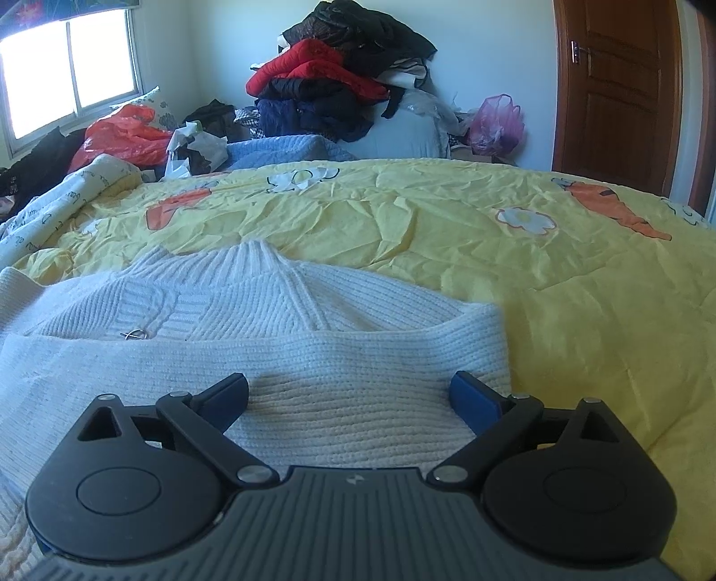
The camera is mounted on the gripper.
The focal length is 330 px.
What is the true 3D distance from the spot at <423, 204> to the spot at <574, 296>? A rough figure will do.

The distance from the spot at <423, 204> to the spot at <574, 296> is 17 cm.

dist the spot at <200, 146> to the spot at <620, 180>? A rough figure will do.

The distance of the spot at <200, 146> from the spot at <620, 180> is about 215 cm.

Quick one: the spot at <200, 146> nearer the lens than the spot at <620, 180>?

Yes

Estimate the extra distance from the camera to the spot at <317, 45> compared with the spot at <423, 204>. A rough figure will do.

Measured from the camera, the spot at <317, 45> sits behind the spot at <423, 204> by 83 cm.

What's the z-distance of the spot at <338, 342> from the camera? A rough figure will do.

The camera is separated from the spot at <338, 342> by 15 cm.

